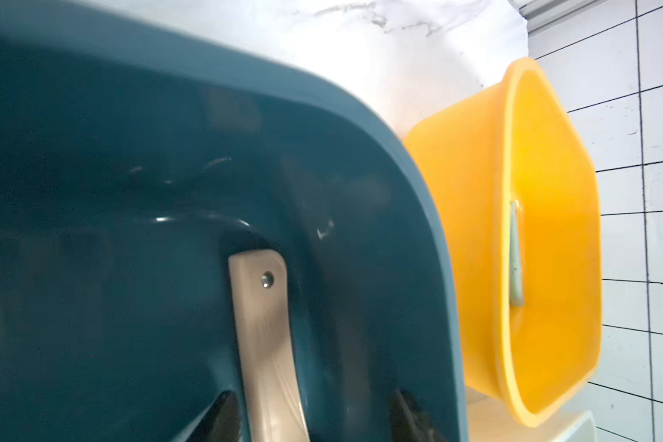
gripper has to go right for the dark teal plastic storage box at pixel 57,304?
no
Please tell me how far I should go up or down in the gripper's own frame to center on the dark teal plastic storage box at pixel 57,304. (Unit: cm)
up by 4.0 centimetres
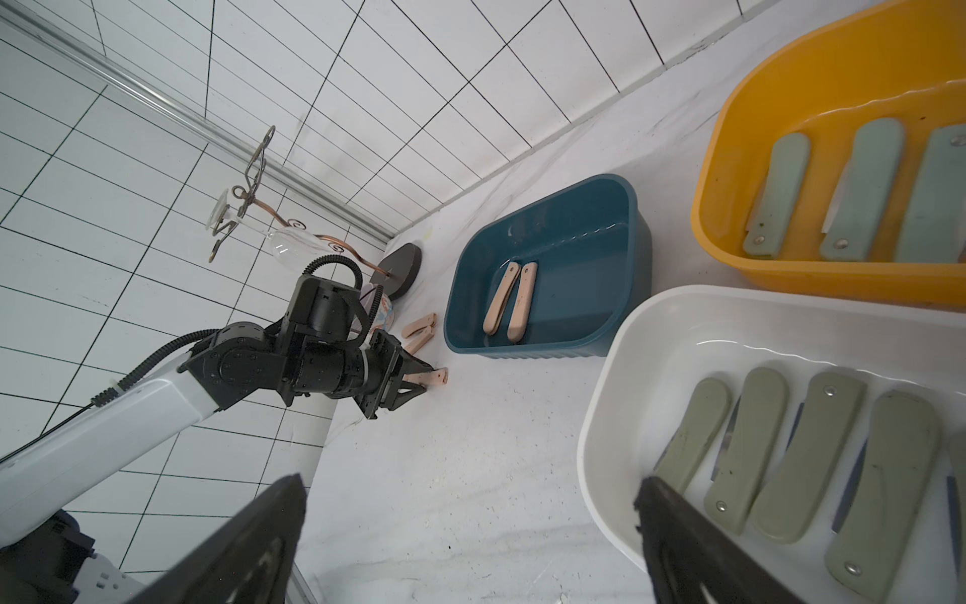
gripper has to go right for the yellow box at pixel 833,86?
yes
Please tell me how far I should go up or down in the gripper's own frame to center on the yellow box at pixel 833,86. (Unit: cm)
up by 10.8 centimetres
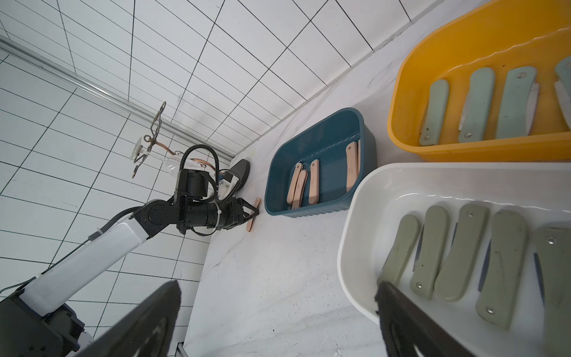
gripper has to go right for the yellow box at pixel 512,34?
yes
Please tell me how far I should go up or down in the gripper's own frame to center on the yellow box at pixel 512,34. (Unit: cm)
up by 12.4 centimetres
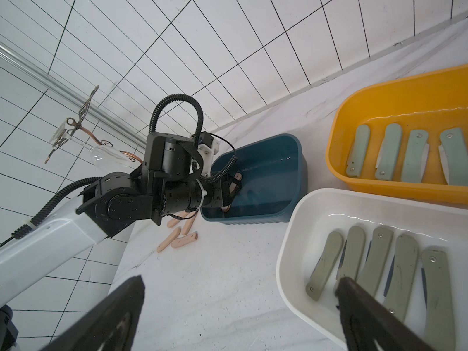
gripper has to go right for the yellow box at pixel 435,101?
yes
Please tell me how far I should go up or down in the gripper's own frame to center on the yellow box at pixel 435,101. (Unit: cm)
up by 5.0 centimetres
